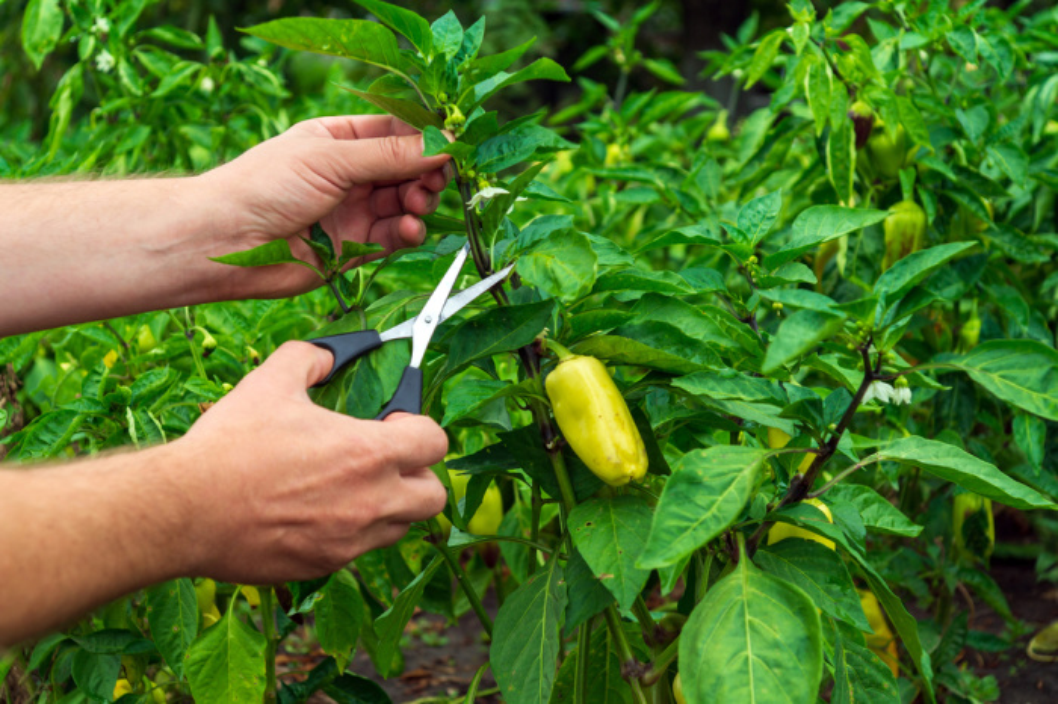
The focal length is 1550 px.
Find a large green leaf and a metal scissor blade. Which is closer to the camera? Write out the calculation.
Large green leaf: pixel (963, 472), depth: about 74.5 cm
Metal scissor blade: pixel (452, 304), depth: about 82.4 cm
Compare the depths: 74.5 < 82.4
Answer: large green leaf
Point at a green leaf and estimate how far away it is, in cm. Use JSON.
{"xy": [336, 40], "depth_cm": 76.7}
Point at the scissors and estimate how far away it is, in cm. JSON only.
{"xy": [413, 331], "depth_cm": 82.0}
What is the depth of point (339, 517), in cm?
75.5
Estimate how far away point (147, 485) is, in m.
0.715
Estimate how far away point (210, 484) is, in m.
0.723
